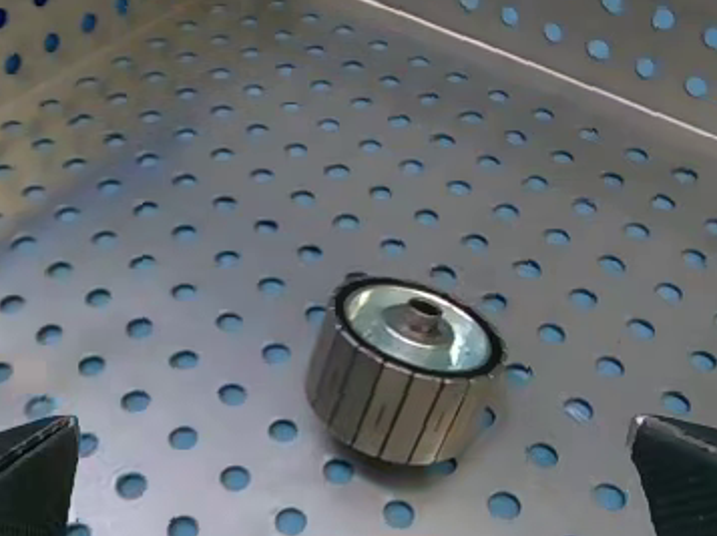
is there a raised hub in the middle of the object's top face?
yes, there's a small raised hub in the center of it.
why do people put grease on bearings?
grease cuts down friction and wear so the bearing turns smoothly.
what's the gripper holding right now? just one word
nothing
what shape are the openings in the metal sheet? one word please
round
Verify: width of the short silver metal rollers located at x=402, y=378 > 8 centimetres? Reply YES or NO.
NO
